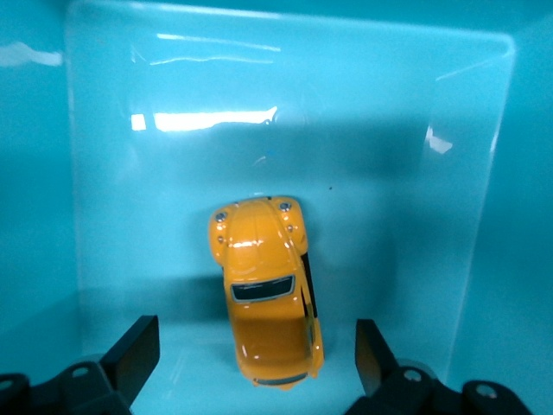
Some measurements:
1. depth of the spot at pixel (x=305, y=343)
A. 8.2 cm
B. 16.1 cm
B
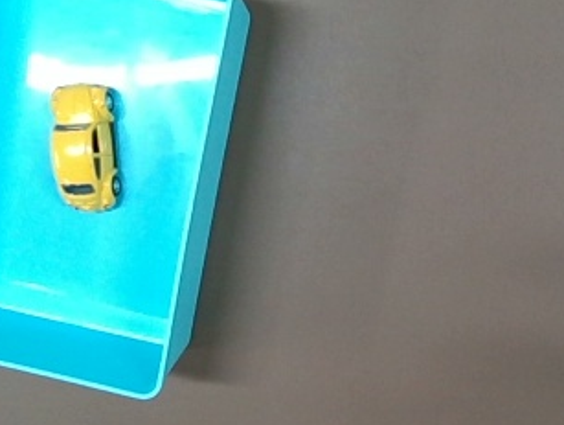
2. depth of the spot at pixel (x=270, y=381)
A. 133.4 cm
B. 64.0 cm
B
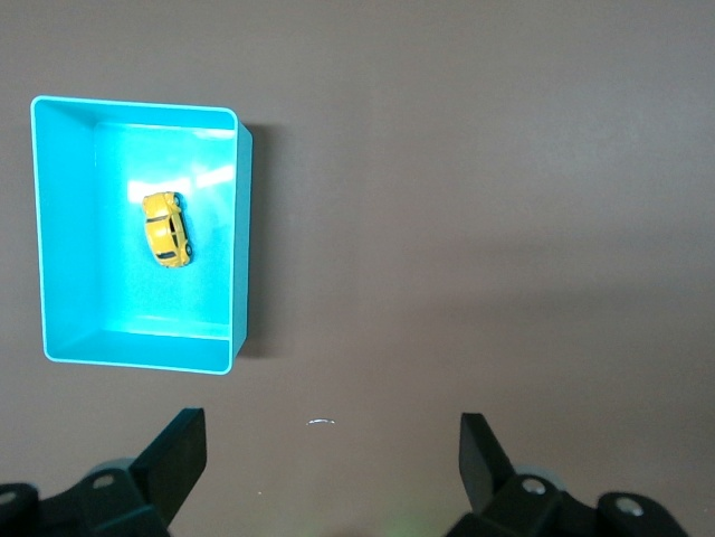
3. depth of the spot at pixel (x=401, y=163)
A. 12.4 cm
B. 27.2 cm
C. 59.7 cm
C
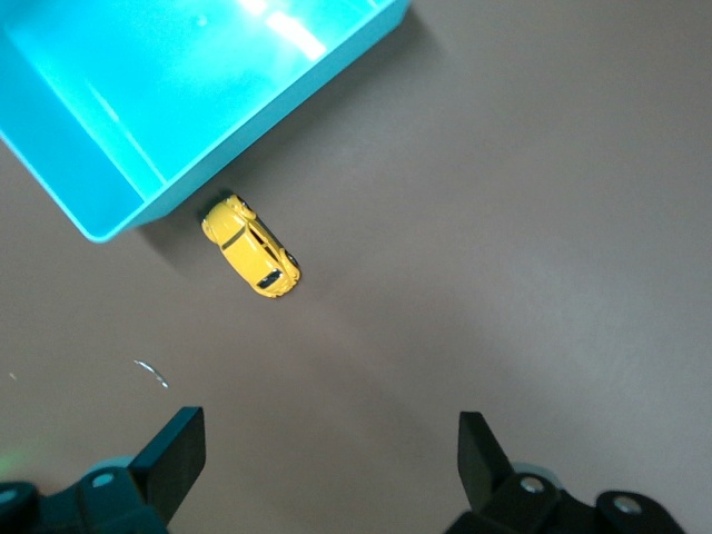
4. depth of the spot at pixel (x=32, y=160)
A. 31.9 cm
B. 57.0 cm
A
